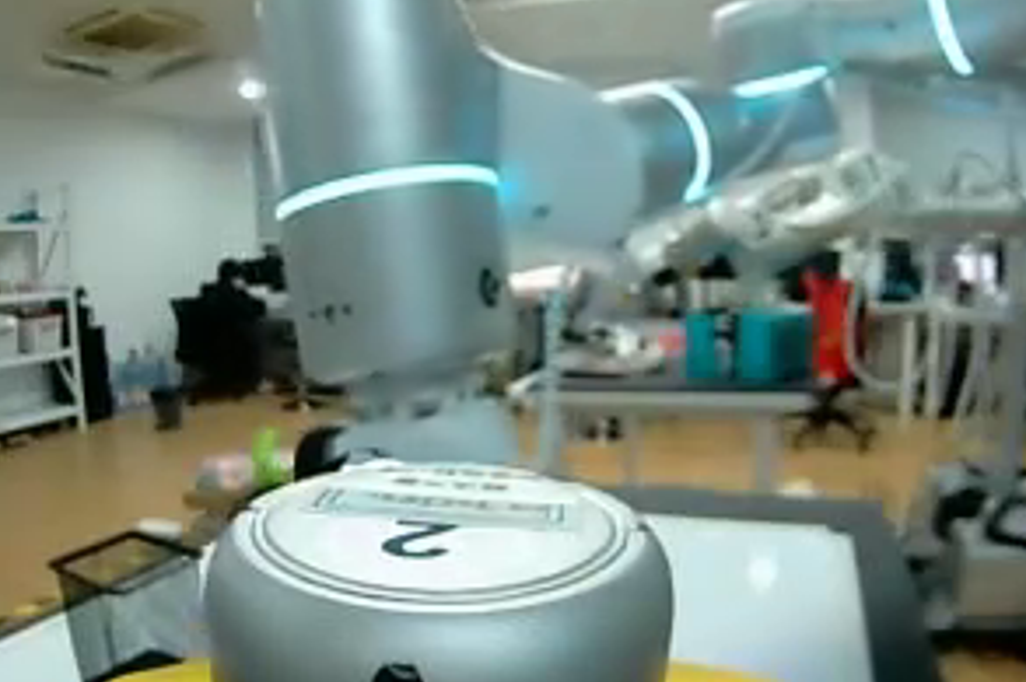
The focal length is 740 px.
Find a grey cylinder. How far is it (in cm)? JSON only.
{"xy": [383, 113], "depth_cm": 28.6}
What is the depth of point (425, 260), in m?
0.290
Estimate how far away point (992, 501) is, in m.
1.730
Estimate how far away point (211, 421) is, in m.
4.898
